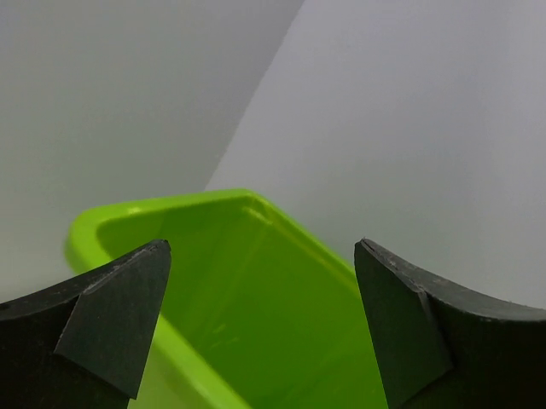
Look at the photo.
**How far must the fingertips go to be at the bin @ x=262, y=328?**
The gap between the jaw tips and the bin is about 38.6 centimeters.

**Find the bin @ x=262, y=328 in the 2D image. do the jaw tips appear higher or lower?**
In the 2D image, the jaw tips appear higher than the bin @ x=262, y=328.

